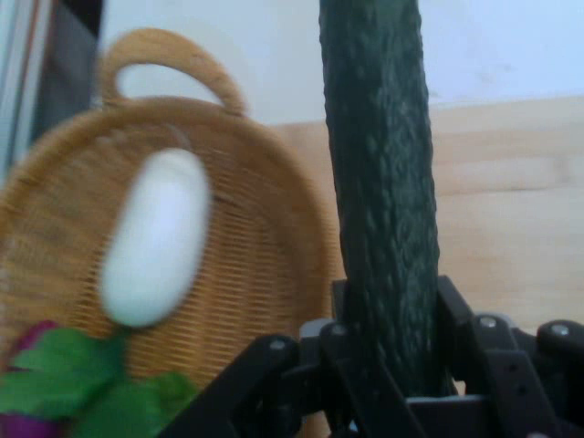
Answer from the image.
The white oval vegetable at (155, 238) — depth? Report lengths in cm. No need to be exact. About 37 centimetres.
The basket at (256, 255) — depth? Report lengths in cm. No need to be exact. About 41 centimetres.
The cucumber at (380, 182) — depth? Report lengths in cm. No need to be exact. About 15 centimetres.
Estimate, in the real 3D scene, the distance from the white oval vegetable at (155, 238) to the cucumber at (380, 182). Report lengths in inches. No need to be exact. It's about 10 inches.
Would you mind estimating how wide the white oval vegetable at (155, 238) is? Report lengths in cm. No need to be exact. Just about 6 centimetres.
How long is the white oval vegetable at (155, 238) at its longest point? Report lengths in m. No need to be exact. I'd guess 0.13 metres.
